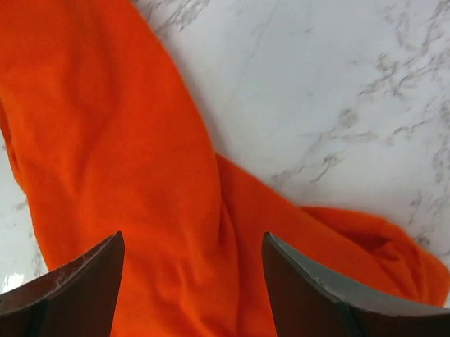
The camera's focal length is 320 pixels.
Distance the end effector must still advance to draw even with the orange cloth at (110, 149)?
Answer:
Approx. 101 mm.
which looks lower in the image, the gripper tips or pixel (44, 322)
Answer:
Pixel (44, 322).
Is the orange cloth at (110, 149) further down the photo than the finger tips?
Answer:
No.
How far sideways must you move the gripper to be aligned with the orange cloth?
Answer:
61 mm to the left.
